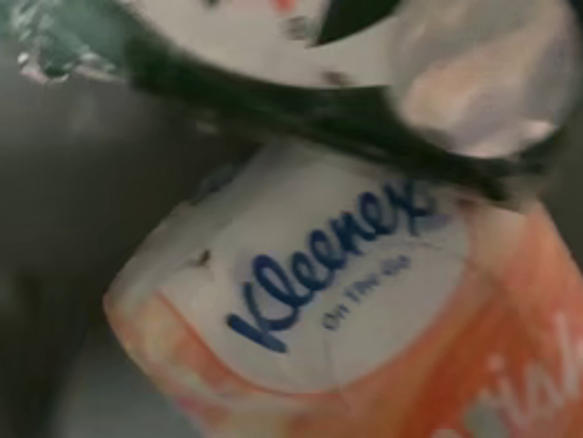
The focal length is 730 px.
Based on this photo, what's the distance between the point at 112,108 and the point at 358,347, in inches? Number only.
1.8
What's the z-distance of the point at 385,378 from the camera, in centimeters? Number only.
8.8
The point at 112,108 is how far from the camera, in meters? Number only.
0.100
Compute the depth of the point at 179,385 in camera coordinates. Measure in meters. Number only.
0.086
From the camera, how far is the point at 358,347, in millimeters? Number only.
87
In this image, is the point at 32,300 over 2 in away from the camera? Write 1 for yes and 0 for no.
1
